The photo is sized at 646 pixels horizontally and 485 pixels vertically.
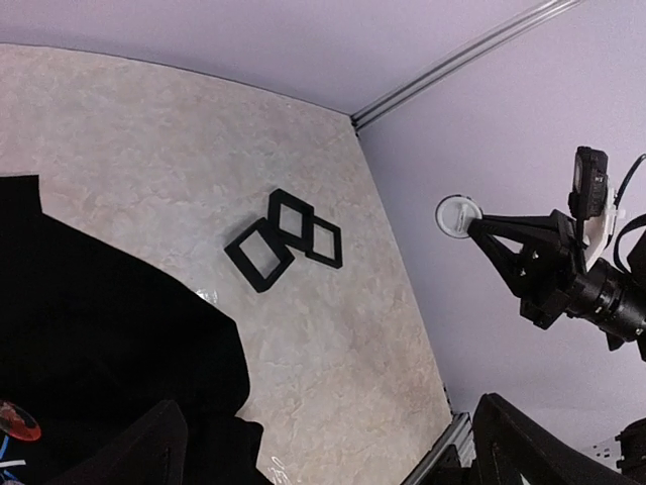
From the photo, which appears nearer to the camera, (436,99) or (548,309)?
(548,309)

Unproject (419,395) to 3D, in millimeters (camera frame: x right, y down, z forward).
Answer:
(177, 285, 587)

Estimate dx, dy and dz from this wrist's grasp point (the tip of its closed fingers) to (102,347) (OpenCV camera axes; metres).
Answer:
(-0.185, 0.038, 0.156)

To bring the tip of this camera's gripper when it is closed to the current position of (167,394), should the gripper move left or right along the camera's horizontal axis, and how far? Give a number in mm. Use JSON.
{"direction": "left", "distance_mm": 130}

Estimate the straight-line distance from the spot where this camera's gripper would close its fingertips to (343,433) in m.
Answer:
0.401

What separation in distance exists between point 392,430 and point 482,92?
66.2 centimetres

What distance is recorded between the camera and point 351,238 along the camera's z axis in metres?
0.605

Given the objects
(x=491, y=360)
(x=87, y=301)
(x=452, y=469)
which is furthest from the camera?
(x=491, y=360)

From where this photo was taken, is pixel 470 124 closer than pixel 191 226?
No

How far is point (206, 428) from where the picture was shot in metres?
0.247

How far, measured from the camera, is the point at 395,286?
25.75 inches

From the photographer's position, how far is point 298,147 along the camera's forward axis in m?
0.587

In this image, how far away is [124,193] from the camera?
0.336 m

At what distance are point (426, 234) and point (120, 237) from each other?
0.605 m

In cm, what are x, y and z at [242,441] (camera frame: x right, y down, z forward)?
(-6.9, 17.5, 26.8)

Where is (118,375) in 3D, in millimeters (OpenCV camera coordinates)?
(-169, 113, 246)

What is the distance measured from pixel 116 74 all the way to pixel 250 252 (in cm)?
29.4

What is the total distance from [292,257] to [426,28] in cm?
47.8

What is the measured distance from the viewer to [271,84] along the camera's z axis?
0.592 meters

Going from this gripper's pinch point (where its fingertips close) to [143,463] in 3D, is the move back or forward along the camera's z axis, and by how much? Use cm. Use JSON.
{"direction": "back", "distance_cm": 2.4}

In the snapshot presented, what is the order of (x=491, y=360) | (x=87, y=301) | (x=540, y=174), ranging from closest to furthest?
(x=87, y=301) → (x=540, y=174) → (x=491, y=360)

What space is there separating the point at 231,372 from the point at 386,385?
30.1 centimetres

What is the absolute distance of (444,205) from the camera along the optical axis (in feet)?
0.954

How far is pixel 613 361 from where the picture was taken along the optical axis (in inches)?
19.32

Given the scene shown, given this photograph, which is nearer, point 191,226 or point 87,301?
point 87,301

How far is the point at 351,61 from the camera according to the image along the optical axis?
59.6cm

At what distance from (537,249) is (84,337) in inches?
14.81
